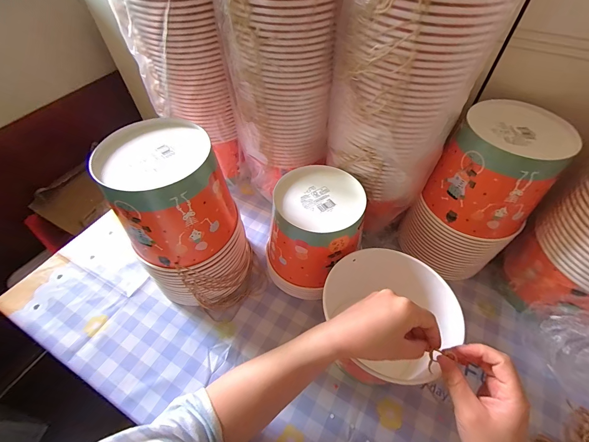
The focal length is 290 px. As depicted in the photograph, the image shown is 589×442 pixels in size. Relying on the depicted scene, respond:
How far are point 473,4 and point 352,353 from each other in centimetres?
33.4

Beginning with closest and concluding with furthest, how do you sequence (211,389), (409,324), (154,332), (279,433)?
(409,324), (211,389), (279,433), (154,332)

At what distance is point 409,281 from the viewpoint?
1.262 ft

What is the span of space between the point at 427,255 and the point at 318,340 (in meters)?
0.338

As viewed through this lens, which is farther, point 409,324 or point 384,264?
point 384,264

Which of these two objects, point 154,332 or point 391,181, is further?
point 154,332

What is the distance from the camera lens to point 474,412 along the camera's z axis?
26.3 centimetres

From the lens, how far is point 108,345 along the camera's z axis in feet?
1.455

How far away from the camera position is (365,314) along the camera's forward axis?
283 mm

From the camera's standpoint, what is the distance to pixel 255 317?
475 mm

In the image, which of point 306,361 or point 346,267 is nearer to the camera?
point 306,361

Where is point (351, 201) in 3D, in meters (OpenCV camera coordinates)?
(0.081, -0.027, 0.407)

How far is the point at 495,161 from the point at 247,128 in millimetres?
357

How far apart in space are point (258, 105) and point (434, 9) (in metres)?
0.238

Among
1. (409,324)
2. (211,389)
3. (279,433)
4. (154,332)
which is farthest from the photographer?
(154,332)

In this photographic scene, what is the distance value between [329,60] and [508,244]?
0.395 metres

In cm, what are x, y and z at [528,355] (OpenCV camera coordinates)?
(35.2, 20.3, 43.2)

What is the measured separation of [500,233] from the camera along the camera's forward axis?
1.353 feet

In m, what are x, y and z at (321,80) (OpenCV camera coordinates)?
(0.037, -0.194, 0.396)

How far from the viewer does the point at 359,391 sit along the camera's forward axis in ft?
1.355

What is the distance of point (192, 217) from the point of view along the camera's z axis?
1.117 ft

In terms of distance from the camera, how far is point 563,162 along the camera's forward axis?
1.101 ft

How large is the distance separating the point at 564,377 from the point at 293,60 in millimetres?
602
